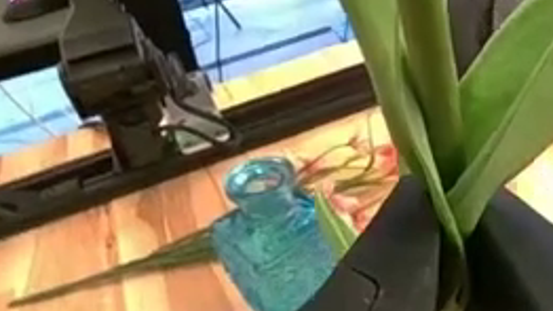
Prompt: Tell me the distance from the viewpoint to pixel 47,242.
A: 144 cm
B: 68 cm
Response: B

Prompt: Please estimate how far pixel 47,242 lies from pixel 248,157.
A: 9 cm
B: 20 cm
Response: B

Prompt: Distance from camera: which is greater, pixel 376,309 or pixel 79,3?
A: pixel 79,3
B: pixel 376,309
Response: A

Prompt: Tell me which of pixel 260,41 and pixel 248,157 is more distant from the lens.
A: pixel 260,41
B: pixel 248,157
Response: A

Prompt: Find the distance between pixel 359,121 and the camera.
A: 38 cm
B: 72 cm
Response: B

